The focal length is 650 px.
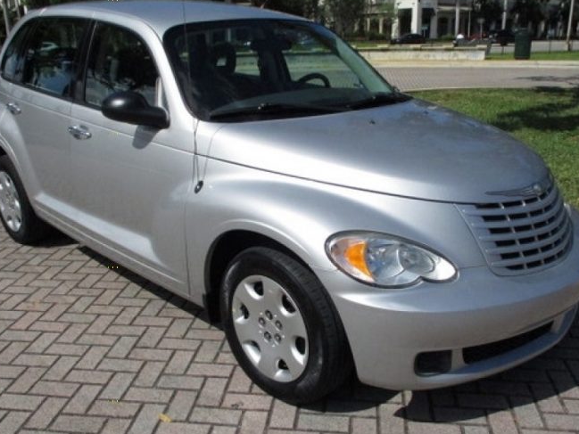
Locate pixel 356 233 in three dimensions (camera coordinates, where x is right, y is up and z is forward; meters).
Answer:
(0.28, -0.07, 2.70)

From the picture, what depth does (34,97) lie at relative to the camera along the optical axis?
4666 millimetres

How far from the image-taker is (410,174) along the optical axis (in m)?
2.85

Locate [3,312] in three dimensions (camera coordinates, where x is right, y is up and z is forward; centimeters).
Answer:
(-188, -63, 422)

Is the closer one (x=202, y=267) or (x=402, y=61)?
(x=202, y=267)

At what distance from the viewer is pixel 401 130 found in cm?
336

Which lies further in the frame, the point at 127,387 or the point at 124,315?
the point at 124,315

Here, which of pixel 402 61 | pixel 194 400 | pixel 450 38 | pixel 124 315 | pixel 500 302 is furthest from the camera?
pixel 450 38

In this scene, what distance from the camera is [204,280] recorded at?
3.34m

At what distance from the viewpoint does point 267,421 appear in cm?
302

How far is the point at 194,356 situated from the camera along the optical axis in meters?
3.60

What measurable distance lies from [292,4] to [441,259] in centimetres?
5982

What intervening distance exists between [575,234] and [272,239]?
1.64 metres

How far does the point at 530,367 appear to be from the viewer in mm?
3469

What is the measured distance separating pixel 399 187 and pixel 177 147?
1.24 m

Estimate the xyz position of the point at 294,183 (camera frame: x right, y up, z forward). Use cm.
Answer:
(2, 15, 296)

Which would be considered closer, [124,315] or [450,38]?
[124,315]

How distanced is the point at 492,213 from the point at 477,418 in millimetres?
988

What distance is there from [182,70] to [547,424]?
257 centimetres

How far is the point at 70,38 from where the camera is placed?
443cm

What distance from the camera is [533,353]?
117 inches

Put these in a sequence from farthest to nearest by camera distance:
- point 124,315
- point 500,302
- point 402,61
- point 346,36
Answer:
point 346,36, point 402,61, point 124,315, point 500,302

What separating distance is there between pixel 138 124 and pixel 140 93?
34 cm
